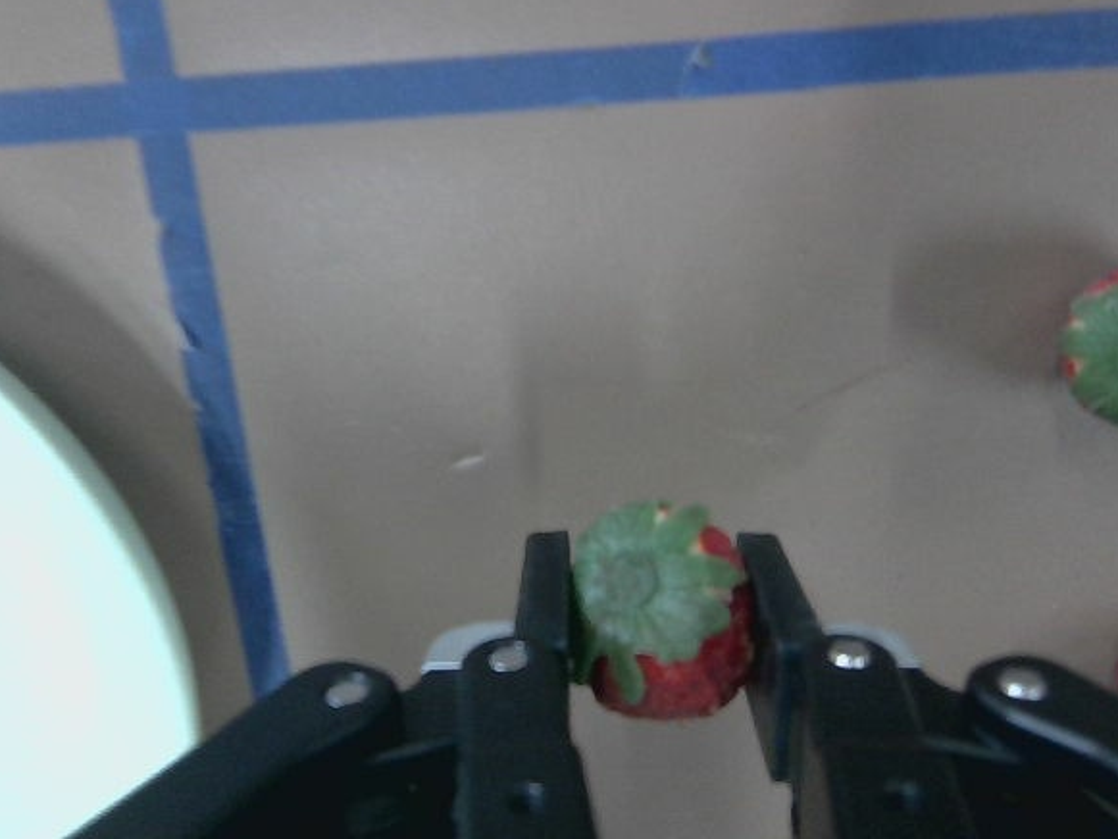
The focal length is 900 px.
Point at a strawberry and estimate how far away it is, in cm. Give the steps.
Pixel: (662, 607)
Opposite edges: (661, 502), (666, 720)
Size in pixels = √((666 - 661)² + (720 - 502)²) = 218 px
True size ≈ 3.4 cm
Depth = focal length · true size / size in pixels = 900 · 3.4 / 218 = 14.0 cm
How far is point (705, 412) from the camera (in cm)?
18.3
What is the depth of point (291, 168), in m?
0.170
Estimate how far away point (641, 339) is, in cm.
17.9
